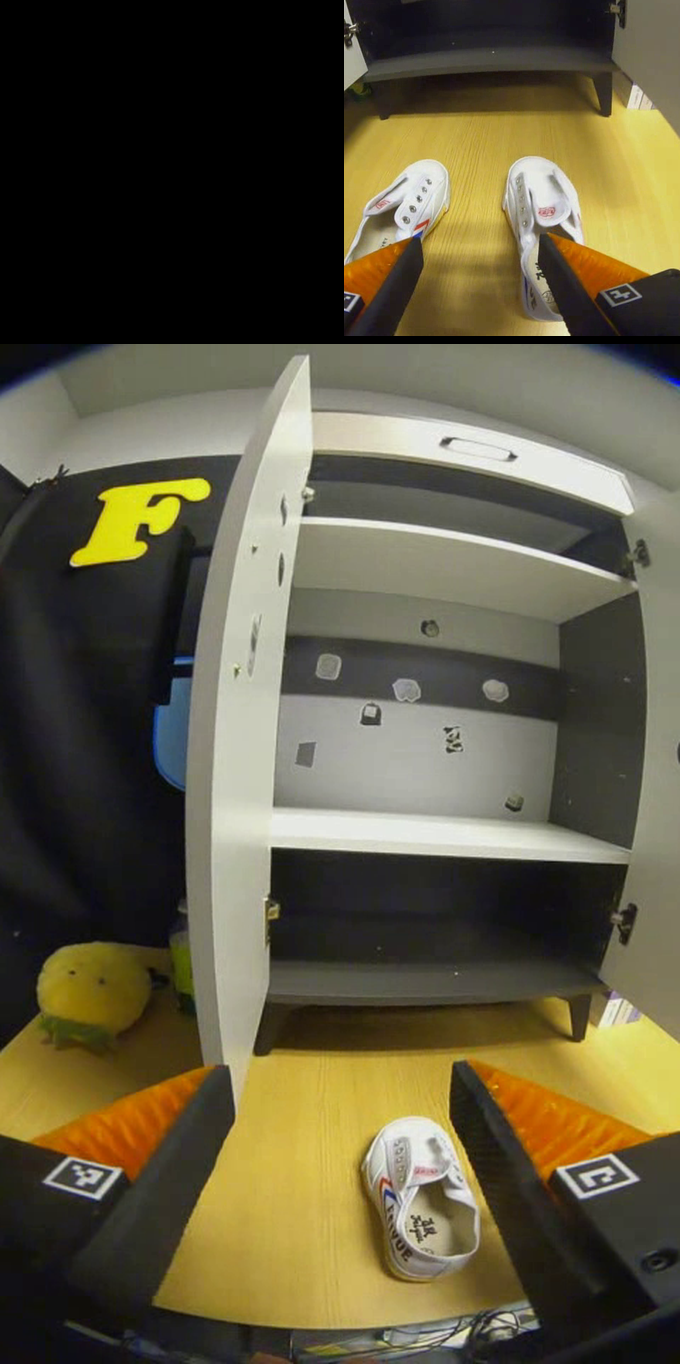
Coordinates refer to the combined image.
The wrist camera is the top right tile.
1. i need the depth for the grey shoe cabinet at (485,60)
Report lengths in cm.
The grey shoe cabinet at (485,60) sits about 36.5 centimeters away.
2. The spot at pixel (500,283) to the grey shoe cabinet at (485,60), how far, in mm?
Close to 375 millimeters.
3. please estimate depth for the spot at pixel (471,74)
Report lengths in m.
The spot at pixel (471,74) sits about 0.592 meters away.
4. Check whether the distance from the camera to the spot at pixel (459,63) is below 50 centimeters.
yes
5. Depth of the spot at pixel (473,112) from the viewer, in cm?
46.9 centimeters or so.
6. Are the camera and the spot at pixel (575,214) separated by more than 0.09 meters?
yes
